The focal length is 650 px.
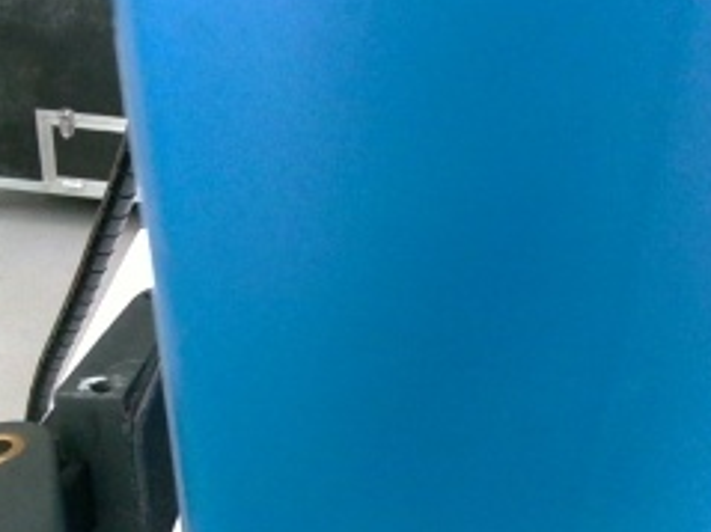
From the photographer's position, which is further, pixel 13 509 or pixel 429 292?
pixel 13 509

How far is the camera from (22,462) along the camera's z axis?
7.9cm

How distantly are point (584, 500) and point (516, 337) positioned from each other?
0.018 metres

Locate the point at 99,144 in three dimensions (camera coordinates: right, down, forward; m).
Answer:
(-0.773, -0.368, 1.935)

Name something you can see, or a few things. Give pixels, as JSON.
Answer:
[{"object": "bottle", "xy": [522, 271]}]

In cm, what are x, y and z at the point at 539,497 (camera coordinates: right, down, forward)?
(1.6, 2.0, 5.7)

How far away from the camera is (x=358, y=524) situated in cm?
5.9

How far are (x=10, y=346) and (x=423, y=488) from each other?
1.593 m

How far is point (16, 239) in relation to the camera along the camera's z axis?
1.876m

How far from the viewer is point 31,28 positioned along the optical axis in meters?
1.800

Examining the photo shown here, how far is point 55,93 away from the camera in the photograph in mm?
1875

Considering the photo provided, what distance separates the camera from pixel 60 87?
1.866 metres

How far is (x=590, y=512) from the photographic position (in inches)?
2.26

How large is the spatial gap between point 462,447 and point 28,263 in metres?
1.936

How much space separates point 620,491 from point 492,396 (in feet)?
0.050

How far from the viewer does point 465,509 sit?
0.189 feet
